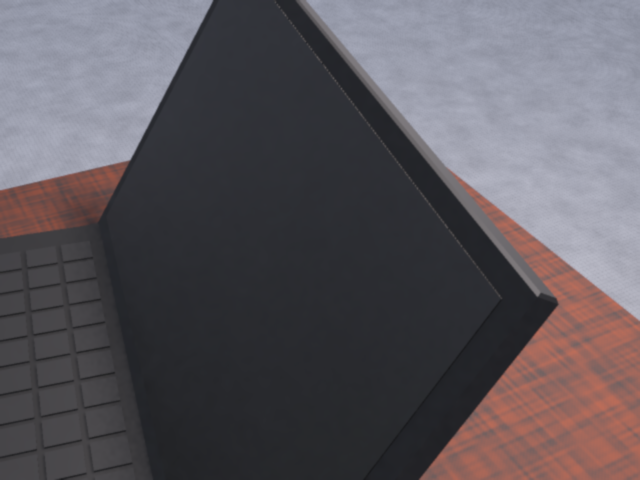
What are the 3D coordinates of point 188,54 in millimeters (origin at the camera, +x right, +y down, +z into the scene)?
(-71, -100, 476)

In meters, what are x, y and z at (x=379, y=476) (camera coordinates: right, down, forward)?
(0.017, 0.068, 0.253)

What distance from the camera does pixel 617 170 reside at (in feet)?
5.91

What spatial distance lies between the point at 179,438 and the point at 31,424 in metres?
0.08

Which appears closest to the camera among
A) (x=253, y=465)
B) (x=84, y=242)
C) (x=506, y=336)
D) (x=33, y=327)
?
(x=506, y=336)

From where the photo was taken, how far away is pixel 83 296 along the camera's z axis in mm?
465

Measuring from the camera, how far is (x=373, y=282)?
280 mm

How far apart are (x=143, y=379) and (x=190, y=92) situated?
5.90 inches

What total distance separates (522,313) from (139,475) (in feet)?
0.69

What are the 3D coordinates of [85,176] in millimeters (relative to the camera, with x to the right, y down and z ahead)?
(-155, -42, 586)

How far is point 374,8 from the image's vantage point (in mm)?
2498

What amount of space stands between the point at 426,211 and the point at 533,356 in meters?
0.21

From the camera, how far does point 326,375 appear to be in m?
0.29

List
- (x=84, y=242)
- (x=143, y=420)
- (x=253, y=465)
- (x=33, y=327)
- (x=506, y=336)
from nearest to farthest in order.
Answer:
1. (x=506, y=336)
2. (x=253, y=465)
3. (x=143, y=420)
4. (x=33, y=327)
5. (x=84, y=242)

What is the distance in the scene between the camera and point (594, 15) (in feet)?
8.20

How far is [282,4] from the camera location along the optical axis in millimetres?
395

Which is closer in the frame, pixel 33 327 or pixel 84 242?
pixel 33 327

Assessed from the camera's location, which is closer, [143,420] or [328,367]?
[328,367]

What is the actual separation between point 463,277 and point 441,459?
177 millimetres

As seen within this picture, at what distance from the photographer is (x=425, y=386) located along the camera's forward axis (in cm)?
24.7

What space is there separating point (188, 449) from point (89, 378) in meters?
0.09

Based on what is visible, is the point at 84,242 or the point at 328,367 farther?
the point at 84,242

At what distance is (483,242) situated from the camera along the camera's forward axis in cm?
24.4
